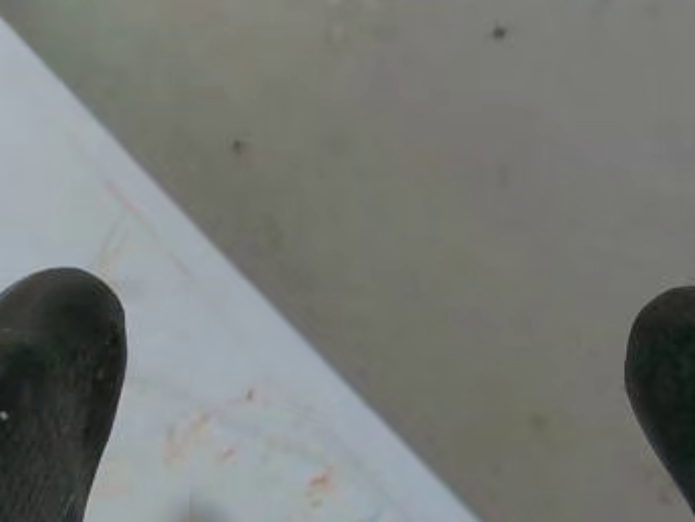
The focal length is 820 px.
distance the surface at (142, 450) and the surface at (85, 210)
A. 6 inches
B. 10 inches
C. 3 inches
A.
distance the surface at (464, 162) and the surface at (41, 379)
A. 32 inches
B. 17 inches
B.
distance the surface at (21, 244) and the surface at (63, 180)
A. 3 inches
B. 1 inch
A.
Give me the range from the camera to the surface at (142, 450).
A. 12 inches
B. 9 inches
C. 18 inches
B.
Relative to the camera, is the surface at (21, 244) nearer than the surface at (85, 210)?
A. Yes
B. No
A.
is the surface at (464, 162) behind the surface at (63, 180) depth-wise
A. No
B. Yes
B.
